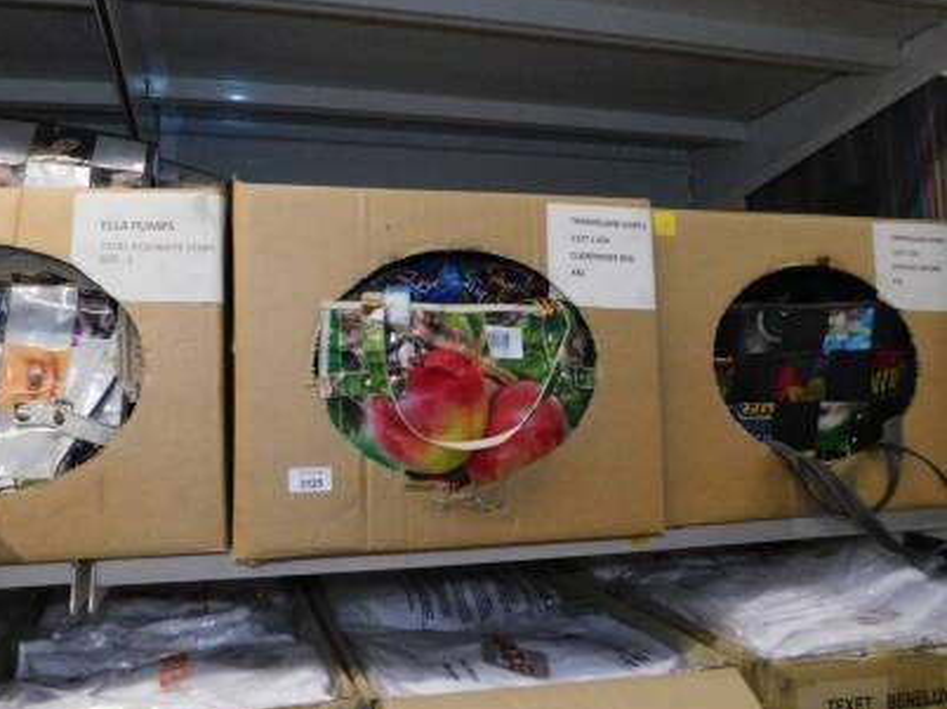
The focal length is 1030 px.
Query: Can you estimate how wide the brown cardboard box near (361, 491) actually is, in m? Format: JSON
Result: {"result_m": 0.423}
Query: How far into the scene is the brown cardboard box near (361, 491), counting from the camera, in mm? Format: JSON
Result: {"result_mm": 930}
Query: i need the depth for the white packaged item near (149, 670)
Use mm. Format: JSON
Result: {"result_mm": 993}
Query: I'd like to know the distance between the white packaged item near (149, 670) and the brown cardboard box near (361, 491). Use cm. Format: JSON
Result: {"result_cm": 28.2}
